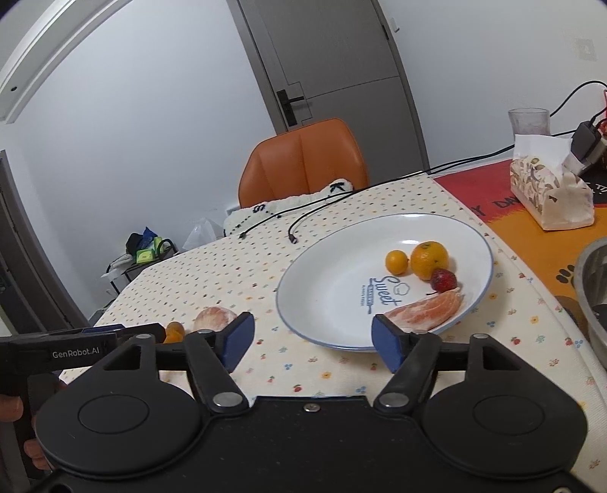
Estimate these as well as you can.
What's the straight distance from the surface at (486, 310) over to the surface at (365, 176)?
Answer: 641 mm.
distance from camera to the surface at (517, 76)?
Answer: 579 mm.
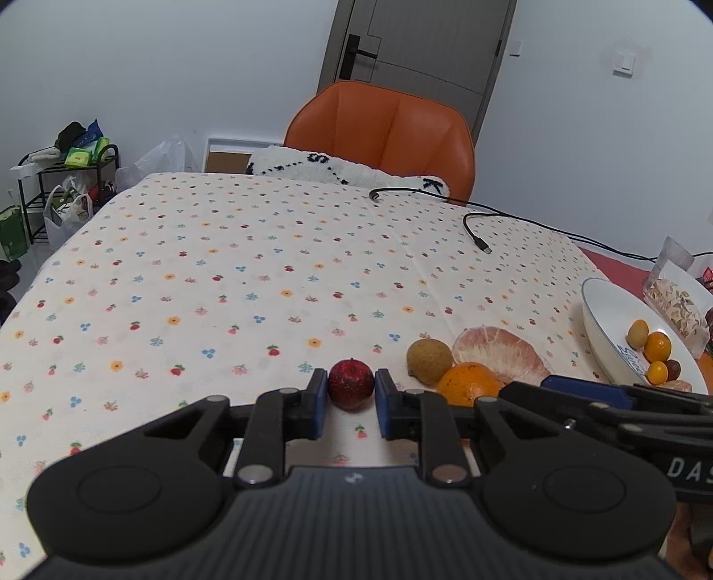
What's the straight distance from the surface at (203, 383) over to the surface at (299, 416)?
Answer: 83 mm.
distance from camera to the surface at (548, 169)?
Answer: 1104 mm.
